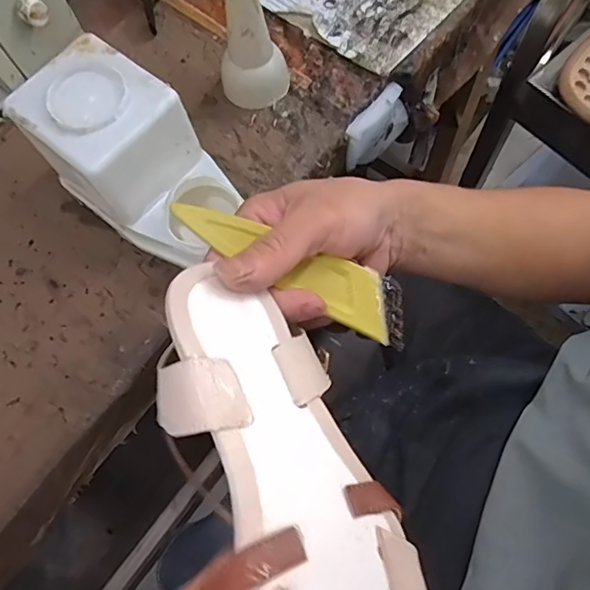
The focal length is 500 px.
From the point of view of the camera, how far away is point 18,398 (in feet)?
1.461

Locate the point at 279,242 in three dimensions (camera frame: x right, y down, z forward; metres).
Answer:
(-0.007, -0.025, 0.243)

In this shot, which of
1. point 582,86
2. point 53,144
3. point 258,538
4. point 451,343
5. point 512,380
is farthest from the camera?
point 451,343

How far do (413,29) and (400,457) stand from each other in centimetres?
45.5

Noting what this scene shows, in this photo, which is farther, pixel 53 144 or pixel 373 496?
pixel 53 144

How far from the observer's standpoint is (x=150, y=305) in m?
0.467

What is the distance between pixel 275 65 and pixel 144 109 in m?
0.178

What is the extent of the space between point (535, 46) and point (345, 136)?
20.3cm

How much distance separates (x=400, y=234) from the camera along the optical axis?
0.967ft

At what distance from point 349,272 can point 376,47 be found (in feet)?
1.235

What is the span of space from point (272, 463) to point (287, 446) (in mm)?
10

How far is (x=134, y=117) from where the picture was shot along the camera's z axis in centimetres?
40.0

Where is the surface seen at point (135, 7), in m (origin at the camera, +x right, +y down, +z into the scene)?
(-0.182, -0.329, 0.595)

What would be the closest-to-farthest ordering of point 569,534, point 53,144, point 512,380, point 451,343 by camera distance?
point 569,534 < point 53,144 < point 512,380 < point 451,343

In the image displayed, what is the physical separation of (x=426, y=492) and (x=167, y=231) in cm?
33.7

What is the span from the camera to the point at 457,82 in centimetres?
63.9

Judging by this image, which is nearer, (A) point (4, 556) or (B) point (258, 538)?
(B) point (258, 538)

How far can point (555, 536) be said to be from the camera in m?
0.281

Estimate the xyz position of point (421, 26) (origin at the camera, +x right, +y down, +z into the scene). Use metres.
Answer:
(0.138, -0.291, 0.551)

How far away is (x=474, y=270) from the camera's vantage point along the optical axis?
33.2cm

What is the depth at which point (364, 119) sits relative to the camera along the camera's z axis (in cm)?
52.9

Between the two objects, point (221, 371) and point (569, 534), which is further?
point (569, 534)

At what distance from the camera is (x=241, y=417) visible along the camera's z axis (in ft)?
0.658
